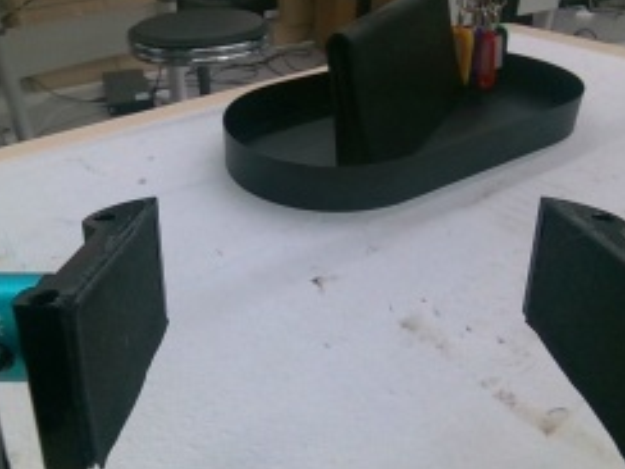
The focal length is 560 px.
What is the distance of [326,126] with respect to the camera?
1.426ft

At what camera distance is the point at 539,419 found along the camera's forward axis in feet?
0.69

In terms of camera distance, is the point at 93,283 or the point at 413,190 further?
the point at 413,190

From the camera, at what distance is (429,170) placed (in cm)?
33.9

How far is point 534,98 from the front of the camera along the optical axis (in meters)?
0.47

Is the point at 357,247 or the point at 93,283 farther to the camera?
the point at 357,247

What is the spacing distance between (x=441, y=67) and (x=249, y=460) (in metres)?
0.35

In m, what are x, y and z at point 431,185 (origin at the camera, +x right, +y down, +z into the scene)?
(0.074, -0.030, 0.347)

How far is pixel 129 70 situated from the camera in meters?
2.35

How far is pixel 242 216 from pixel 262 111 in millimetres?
128

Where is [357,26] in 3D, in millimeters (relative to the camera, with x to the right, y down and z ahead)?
(26, -123, 328)

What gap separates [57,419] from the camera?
0.07 metres

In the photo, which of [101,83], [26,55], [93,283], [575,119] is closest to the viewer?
[93,283]

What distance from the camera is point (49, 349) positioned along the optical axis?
0.07m

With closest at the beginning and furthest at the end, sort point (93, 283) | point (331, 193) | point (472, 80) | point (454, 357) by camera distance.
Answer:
point (93, 283) → point (454, 357) → point (331, 193) → point (472, 80)

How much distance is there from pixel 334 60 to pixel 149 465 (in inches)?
9.41

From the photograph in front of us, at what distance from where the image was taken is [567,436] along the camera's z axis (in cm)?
20.3

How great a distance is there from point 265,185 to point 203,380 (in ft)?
0.47

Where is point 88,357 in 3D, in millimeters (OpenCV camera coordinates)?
(-30, 16, 73)

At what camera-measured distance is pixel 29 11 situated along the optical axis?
1.81 m

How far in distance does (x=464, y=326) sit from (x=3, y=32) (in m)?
1.72

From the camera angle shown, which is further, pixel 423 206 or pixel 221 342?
pixel 423 206

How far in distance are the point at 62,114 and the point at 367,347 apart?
222.0cm
